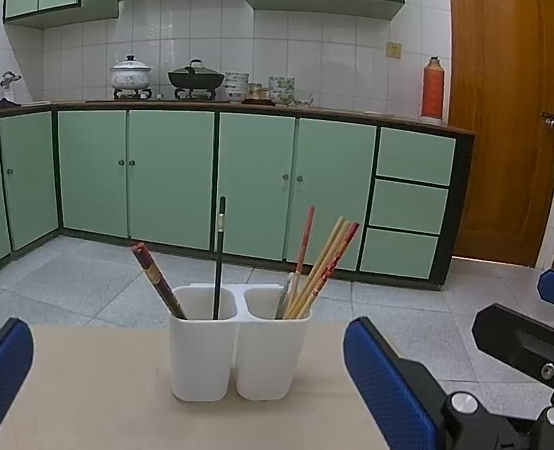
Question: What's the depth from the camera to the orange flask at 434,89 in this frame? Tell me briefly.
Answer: 1.82 m, roughly.

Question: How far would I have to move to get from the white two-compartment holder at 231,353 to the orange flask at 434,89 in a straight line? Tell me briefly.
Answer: Around 1.87 m, point to point.

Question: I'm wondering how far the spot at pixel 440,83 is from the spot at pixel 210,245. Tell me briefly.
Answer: Straight line: 1.47 m.

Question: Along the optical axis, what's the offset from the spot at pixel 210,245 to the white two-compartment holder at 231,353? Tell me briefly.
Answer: Just about -1.52 m.

